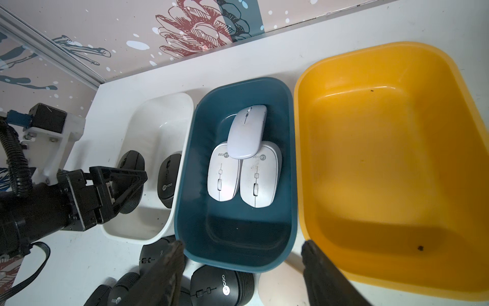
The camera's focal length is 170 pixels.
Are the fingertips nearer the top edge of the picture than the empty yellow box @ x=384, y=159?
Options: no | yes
no
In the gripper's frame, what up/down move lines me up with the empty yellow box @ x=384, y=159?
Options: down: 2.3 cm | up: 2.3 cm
down: 2.3 cm
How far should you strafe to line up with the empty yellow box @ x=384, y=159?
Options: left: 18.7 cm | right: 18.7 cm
right: 18.7 cm
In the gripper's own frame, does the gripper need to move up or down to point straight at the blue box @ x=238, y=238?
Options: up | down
down
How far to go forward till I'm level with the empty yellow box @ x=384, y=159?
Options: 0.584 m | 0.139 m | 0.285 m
0.139 m
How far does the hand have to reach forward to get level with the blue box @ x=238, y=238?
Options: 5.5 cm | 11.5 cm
11.5 cm
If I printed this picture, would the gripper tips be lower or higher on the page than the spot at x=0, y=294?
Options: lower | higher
higher
